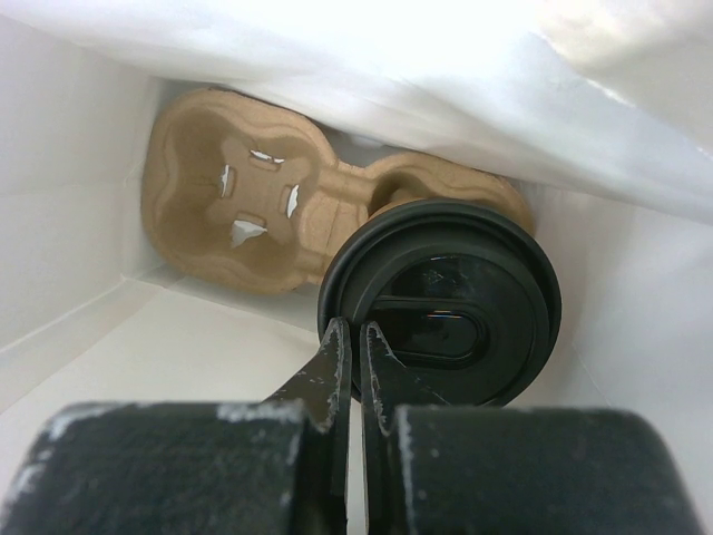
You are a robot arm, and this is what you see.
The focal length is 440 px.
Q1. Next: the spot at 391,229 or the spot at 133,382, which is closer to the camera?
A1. The spot at 391,229

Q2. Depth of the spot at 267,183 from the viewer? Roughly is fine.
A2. 27 centimetres

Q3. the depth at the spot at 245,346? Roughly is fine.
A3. 25 centimetres

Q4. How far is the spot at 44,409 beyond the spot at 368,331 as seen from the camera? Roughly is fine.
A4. 4 centimetres

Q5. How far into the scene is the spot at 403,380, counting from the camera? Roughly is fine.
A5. 9 centimetres

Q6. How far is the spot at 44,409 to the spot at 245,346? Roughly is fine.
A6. 10 centimetres

